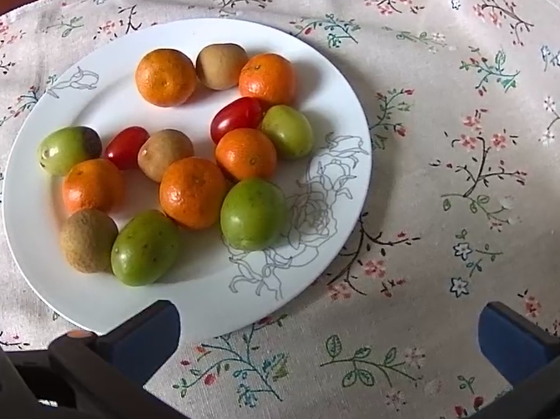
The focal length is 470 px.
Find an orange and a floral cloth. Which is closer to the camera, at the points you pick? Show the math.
Orange: pixel (194, 186), depth ≈ 20.2 cm
Floral cloth: pixel (537, 178), depth ≈ 24.8 cm
Comparison: 20.2 < 24.8
Closer: orange
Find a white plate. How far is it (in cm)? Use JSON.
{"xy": [221, 288], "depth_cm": 20.1}
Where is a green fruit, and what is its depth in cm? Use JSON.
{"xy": [145, 251], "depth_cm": 19.0}
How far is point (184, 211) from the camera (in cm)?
20.1
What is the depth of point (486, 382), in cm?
19.0
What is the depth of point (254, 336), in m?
0.20
